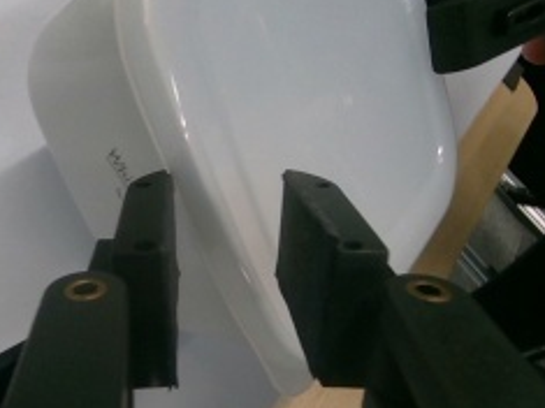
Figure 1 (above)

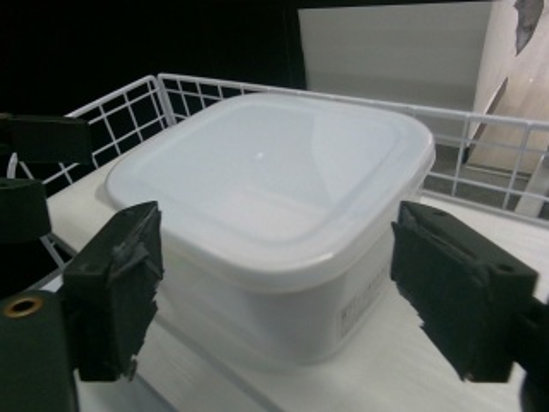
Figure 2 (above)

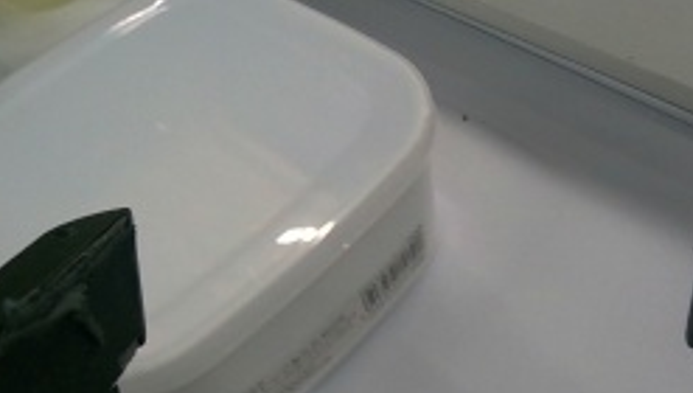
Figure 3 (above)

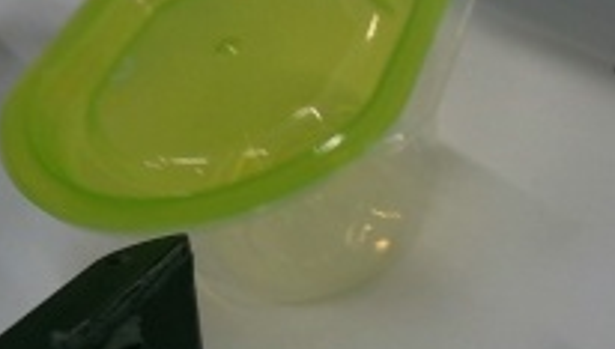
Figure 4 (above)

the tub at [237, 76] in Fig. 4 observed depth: 16 centimeters.
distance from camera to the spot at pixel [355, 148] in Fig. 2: 17 centimeters.
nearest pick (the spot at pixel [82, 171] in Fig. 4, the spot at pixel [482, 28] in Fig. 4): The spot at pixel [82, 171] in Fig. 4.
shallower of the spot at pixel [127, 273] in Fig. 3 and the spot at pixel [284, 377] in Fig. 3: The spot at pixel [127, 273] in Fig. 3.
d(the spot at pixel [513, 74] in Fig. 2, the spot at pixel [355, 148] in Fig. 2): 250 centimeters.
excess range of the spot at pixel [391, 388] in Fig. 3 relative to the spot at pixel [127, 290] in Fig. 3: 9 centimeters.
